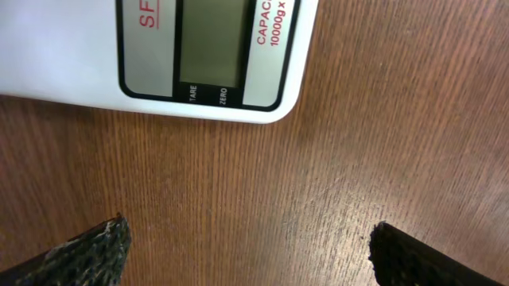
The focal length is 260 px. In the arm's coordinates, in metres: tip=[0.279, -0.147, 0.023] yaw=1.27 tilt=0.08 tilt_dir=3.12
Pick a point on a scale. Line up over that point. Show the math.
Scale: pixel (200, 59)
Spot straight below the gripper: (254, 186)
Offset right in the picture: about -0.019 m
Offset up in the picture: about 0.061 m
Picture right, in the arm's axes = (cos(yaw), sin(yaw)) = (cos(1.27), sin(1.27)) = (0.296, 0.955)
Picture up, in the arm's axes = (-sin(yaw), cos(yaw)) = (-0.955, 0.296)
Move = offset right * picture right + offset up * picture up = -0.019 * (0.296, 0.955) + 0.061 * (-0.955, 0.296) = (-0.064, 0.000) m
Target = tip + move = (0.279, -0.147) + (-0.064, 0.000) = (0.215, -0.147) m
Length of the move = sqrt((-0.064)^2 + 0.000^2) = 0.064 m
Lined up already (within 0.02 m)? 0.064 >= 0.02, so no
